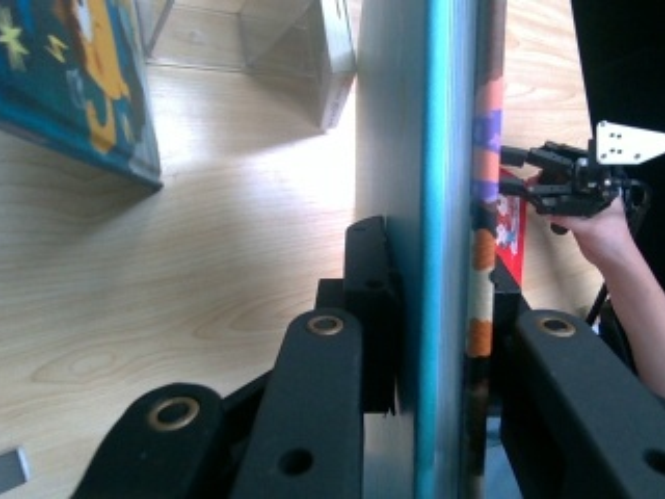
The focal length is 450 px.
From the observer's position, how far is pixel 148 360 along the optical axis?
321 millimetres

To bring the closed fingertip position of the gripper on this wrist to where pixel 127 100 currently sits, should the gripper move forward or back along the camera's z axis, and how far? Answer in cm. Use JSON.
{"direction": "forward", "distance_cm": 15.0}

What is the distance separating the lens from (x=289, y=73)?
1.317 feet

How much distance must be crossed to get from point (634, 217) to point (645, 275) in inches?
2.73

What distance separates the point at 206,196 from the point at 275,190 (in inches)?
2.29

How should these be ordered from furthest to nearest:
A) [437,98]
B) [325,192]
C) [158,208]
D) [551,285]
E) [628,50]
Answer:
[628,50], [551,285], [325,192], [158,208], [437,98]

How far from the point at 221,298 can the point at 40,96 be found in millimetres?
220

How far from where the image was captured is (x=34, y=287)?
0.953ft

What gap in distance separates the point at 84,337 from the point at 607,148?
0.485 meters

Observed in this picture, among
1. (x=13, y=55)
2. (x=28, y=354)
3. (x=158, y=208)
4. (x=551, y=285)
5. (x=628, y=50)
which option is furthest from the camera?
(x=628, y=50)

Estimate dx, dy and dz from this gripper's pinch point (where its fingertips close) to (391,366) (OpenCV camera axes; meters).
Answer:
(-0.007, 0.020, -0.026)

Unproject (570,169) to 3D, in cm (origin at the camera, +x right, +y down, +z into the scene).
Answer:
(27.2, -9.1, 49.5)

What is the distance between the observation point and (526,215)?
0.572 metres

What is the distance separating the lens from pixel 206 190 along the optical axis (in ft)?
1.159

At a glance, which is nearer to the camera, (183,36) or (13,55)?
(13,55)

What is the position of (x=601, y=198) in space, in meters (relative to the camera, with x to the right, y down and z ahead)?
(0.293, -0.056, 0.470)

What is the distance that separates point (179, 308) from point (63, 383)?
3.24 inches

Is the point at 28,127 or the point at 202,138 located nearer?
the point at 28,127

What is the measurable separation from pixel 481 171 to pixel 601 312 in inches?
25.35

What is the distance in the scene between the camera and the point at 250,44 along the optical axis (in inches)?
14.99

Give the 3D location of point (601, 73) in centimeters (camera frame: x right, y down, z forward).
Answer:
(82.2, -53.7, 131.2)

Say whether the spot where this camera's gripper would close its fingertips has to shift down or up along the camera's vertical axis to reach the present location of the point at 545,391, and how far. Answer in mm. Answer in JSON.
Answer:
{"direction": "down", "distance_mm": 18}

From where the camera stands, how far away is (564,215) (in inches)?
19.52

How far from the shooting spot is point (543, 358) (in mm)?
63

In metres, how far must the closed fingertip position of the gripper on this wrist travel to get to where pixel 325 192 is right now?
0.306

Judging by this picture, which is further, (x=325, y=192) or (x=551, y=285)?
(x=551, y=285)

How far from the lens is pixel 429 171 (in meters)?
0.069
